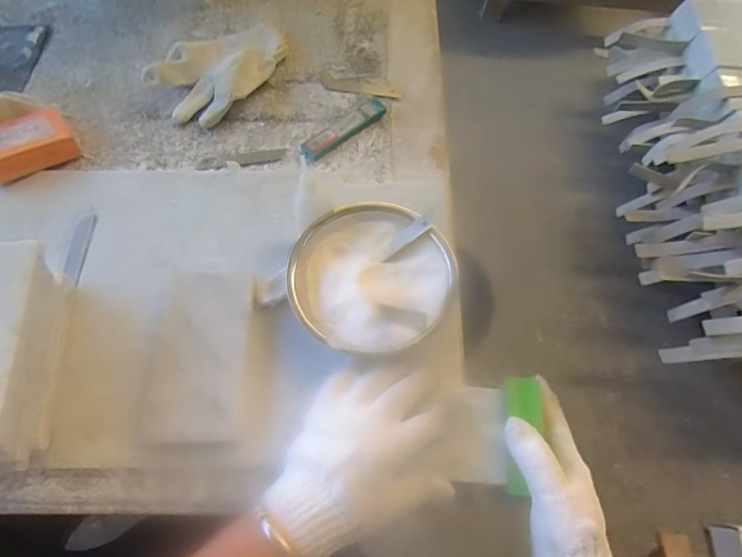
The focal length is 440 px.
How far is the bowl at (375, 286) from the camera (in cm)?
41.4
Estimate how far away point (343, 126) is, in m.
0.52
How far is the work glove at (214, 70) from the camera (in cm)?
54.4
